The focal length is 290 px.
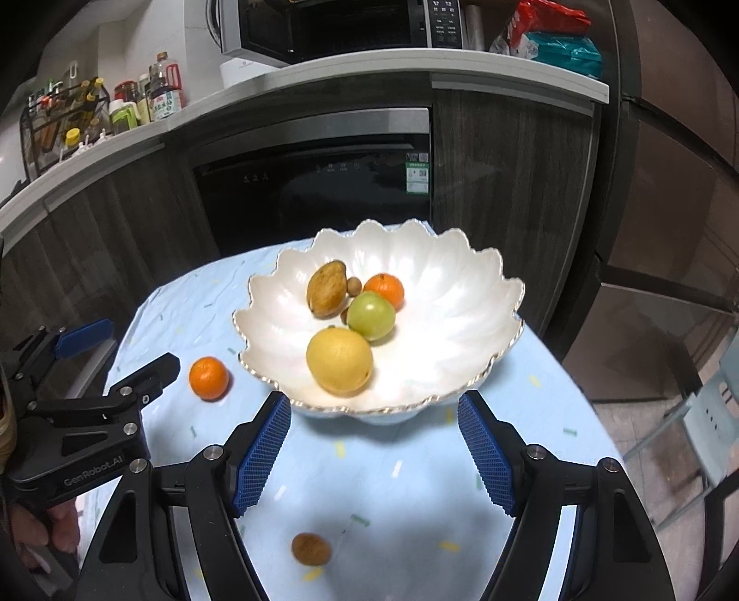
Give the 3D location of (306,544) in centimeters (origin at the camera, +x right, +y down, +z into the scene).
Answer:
(-4.5, 15.1, 14.3)

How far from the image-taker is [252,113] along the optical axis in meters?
0.445

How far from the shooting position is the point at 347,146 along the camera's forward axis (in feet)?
1.580

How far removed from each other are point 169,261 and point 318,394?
634mm

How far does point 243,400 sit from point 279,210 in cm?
49.3

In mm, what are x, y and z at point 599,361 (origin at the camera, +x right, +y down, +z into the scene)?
(571, 108, 548)

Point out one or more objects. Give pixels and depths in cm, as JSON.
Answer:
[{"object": "bowl", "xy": [462, 315], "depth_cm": 30.6}]

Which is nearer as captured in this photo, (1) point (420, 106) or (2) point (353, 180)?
(1) point (420, 106)

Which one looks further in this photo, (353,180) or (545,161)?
(353,180)

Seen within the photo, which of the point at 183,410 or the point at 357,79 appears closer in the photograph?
the point at 183,410

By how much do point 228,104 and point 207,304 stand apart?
437mm

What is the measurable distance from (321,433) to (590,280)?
574 millimetres

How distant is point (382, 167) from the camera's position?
49.8 cm

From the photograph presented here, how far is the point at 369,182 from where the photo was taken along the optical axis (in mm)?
527

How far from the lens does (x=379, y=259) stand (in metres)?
0.377

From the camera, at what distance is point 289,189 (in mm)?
567

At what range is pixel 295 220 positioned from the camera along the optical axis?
24.40 inches

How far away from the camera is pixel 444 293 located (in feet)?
1.103
